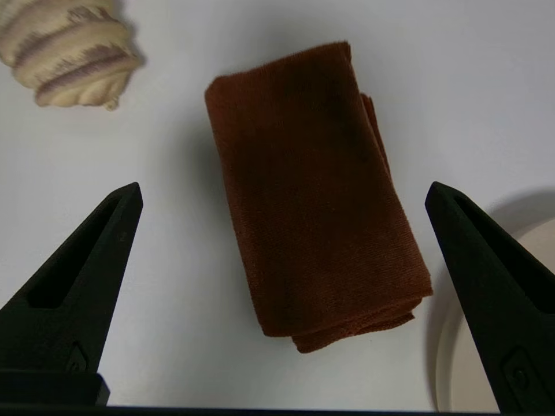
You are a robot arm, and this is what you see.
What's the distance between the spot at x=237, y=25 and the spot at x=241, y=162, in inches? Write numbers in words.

Four inches

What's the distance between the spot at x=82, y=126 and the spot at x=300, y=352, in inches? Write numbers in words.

Eight inches

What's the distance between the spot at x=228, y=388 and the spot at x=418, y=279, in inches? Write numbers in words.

Five inches

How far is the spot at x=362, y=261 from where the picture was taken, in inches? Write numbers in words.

Eight inches

